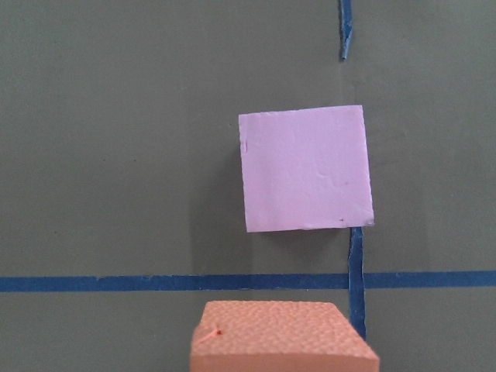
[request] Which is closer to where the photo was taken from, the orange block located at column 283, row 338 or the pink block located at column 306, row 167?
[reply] The orange block
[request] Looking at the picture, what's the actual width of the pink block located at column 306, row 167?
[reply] 6 centimetres
